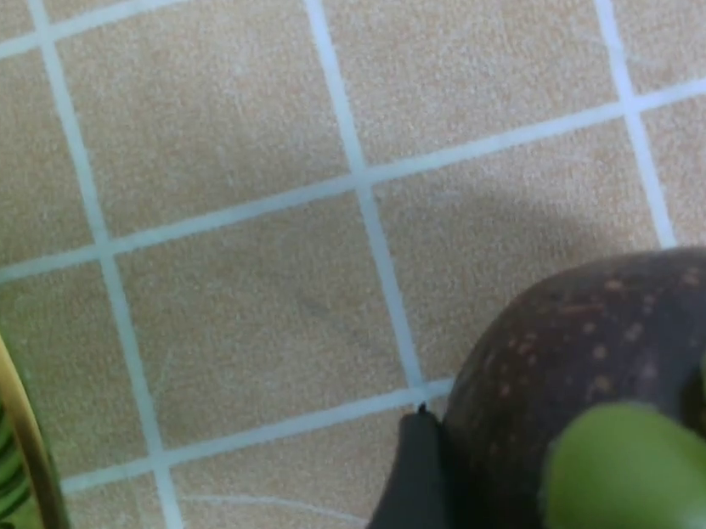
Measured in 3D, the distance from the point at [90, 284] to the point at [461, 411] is 8.1 cm.
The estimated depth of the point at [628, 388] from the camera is 8.6 cm.
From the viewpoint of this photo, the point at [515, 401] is 9.3 cm away.
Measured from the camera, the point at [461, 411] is 10.4 cm away.
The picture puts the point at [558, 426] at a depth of 8.7 cm.
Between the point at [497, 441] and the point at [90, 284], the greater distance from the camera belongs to the point at [90, 284].
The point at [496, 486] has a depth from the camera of 9.2 cm.
